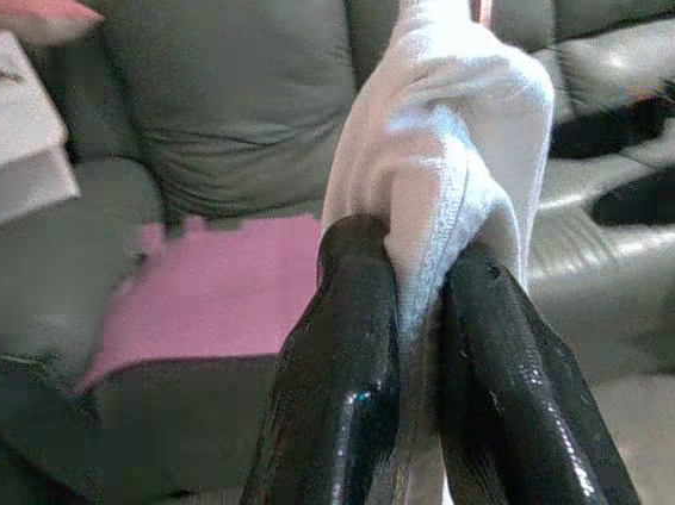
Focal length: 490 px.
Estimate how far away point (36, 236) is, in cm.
80.1
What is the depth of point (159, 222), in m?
0.979
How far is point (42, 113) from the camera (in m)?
0.804
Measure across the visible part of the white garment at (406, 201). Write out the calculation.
True size ≈ 4.5 cm
Edges: (328, 189), (531, 221)
Size in the image = √((531 − 328)² + (221 − 189)²) = 206 px
